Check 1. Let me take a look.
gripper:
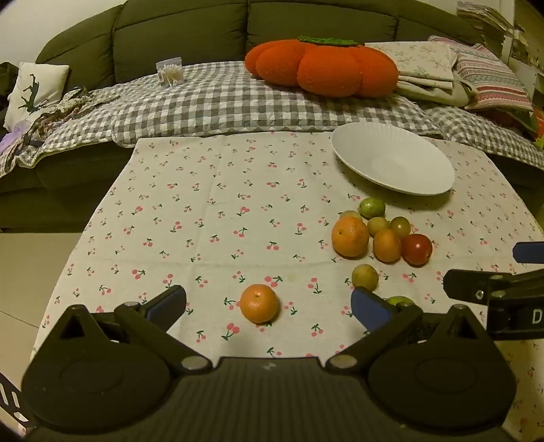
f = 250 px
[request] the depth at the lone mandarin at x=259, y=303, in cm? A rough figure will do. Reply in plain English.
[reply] Roughly 21 cm from the viewpoint.
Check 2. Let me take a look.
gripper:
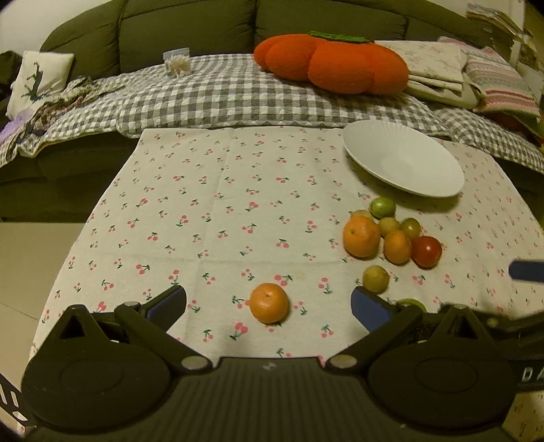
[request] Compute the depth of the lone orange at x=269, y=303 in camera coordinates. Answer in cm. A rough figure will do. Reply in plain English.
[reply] About 21 cm from the camera.
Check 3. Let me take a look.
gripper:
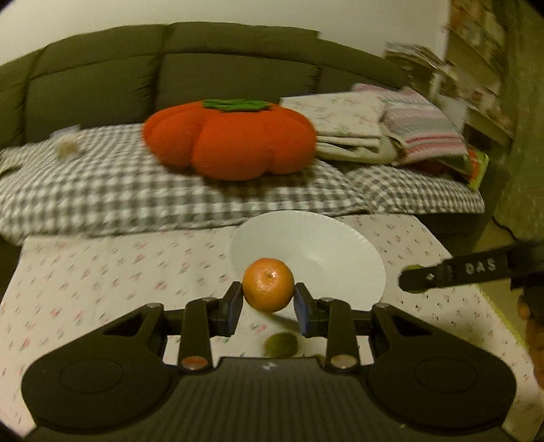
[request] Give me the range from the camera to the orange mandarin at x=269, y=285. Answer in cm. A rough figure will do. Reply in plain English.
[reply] It's about 15 cm away.
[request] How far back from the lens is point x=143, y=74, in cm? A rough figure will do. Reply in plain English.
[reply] Roughly 68 cm from the viewpoint.
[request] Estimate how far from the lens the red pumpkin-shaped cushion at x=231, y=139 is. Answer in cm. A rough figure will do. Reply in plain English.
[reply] Looks like 38 cm.
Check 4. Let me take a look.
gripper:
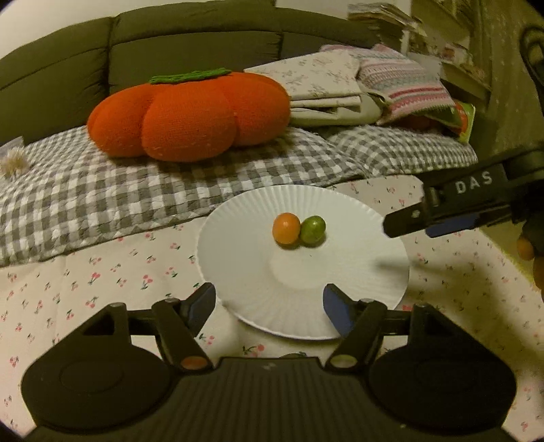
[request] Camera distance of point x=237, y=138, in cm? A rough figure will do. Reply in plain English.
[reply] It's 34 cm away.
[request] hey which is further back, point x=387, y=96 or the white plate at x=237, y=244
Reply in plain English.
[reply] It would be point x=387, y=96.
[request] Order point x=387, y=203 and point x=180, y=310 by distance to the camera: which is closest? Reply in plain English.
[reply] Point x=180, y=310.
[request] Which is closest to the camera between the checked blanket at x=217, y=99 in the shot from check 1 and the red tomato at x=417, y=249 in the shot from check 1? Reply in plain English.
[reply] Should be the red tomato.
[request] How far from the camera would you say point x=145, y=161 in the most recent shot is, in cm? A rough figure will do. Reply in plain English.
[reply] Roughly 33 cm from the viewpoint.
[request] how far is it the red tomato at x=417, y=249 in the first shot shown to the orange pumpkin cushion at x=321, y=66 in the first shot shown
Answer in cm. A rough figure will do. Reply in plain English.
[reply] The distance is about 37 cm.
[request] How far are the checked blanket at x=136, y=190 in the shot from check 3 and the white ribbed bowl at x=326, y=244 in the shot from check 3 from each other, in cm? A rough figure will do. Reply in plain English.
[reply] Approximately 32 cm.
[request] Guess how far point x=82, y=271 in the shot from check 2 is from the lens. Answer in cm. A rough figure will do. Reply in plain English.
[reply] I'd say 25 cm.
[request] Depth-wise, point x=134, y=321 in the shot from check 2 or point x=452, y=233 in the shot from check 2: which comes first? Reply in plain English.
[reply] Point x=134, y=321 in the shot from check 2 is nearer.
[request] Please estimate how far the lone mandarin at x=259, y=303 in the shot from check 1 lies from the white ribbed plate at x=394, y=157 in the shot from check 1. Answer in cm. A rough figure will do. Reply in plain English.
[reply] Roughly 36 cm in a straight line.
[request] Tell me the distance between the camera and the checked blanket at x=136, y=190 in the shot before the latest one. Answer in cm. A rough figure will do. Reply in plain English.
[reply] Approximately 38 cm.
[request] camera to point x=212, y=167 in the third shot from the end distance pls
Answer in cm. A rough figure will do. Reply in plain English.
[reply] 37 cm or so.
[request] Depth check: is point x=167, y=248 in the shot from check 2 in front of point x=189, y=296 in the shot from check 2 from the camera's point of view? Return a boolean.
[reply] False
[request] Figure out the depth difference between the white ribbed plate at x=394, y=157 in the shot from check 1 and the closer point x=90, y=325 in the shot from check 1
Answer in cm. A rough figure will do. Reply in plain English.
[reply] Approximately 33 cm.
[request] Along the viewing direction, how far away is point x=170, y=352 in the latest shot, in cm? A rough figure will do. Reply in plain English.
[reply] It's 6 cm away.
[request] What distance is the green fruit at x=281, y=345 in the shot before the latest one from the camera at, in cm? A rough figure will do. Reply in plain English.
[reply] Roughly 25 cm from the viewpoint.
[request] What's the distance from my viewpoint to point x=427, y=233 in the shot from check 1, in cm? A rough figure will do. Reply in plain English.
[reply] I'd estimate 29 cm.
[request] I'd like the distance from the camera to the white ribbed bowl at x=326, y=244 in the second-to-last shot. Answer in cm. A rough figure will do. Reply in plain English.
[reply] Close to 39 cm.
